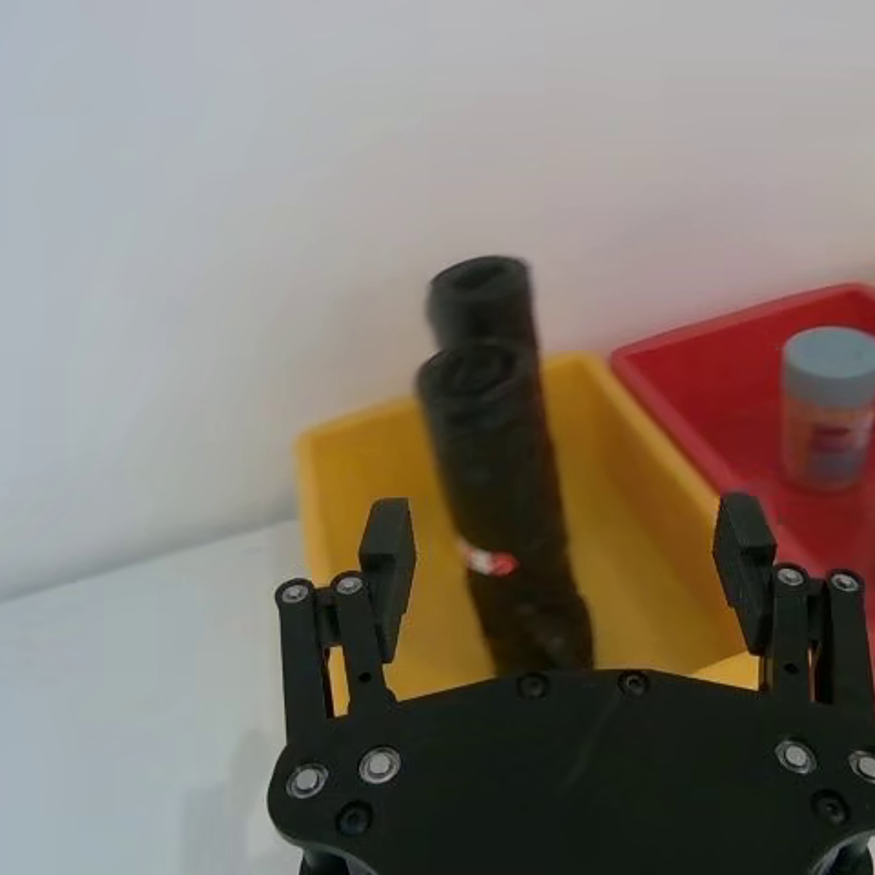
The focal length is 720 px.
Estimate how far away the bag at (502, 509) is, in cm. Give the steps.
Actual size ≈ 4.2 cm
Edge pixels: (453, 520), (560, 498)
Size in the image = √((560 − 453)² + (520 − 498)²) = 109 px
Distance = focal length × actual size / size in the image = 720 × 4.2 / 109 = 27.7 cm
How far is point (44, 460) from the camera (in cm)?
37.1
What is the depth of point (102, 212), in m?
0.326
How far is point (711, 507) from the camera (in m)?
0.313
